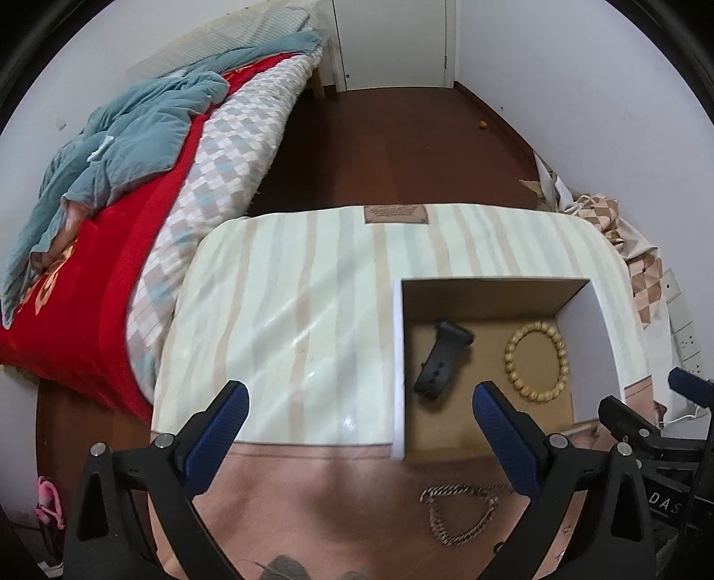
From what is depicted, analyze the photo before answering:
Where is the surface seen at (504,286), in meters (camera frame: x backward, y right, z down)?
(-0.193, 0.113, -0.013)

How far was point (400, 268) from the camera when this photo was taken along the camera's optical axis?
0.279 meters

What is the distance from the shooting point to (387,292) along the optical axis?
0.874 ft

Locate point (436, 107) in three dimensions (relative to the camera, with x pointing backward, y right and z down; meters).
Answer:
(-1.423, 0.509, -1.288)

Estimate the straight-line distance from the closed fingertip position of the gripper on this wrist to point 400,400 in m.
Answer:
0.040

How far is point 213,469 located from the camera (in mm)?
71

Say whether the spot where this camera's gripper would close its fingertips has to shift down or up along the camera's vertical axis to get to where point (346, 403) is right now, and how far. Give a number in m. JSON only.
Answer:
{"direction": "down", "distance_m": 0.051}

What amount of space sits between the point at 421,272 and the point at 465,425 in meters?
0.155

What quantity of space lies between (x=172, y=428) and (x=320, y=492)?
165mm

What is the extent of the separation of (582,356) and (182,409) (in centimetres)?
39.2

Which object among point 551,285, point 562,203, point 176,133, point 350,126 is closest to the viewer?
point 551,285

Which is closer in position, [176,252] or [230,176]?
[176,252]

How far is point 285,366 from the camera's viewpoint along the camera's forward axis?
0.239m

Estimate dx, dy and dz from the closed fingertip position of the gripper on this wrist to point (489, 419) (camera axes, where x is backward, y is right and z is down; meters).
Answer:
(0.038, 0.052, 0.011)

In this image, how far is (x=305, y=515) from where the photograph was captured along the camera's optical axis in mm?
175

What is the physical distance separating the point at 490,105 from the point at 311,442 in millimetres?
1957

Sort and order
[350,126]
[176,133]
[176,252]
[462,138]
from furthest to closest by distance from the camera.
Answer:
1. [350,126]
2. [462,138]
3. [176,133]
4. [176,252]

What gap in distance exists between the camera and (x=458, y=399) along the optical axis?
0.701 ft

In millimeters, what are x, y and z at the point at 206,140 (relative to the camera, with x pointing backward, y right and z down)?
(-446, -330, -350)

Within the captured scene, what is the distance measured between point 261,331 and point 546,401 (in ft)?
0.932

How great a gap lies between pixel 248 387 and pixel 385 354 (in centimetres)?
13.1

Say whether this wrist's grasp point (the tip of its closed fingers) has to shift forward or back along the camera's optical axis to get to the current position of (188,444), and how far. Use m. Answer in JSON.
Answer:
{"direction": "back", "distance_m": 0.067}

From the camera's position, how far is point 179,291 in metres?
0.296

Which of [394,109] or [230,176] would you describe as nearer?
[230,176]

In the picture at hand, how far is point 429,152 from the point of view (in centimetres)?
114.0

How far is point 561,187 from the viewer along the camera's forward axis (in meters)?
0.649
